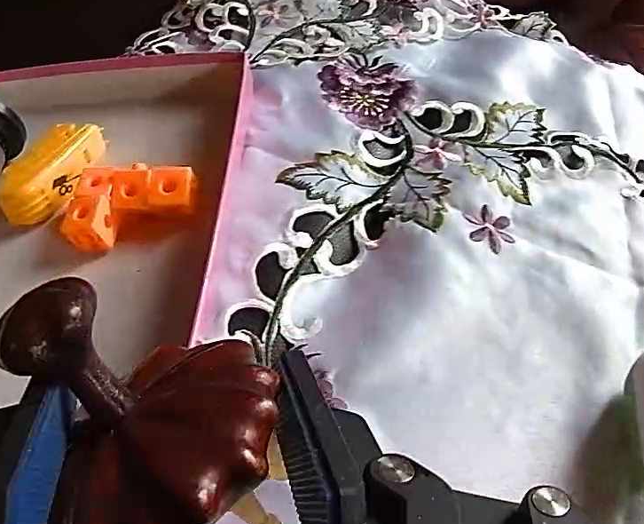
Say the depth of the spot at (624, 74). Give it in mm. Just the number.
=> 370
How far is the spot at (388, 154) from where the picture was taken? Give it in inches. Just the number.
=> 12.4
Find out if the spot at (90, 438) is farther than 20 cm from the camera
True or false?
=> False.
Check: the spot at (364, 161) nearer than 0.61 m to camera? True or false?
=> True.
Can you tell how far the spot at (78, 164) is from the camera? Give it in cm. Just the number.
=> 27.4
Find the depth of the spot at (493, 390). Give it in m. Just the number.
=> 0.223
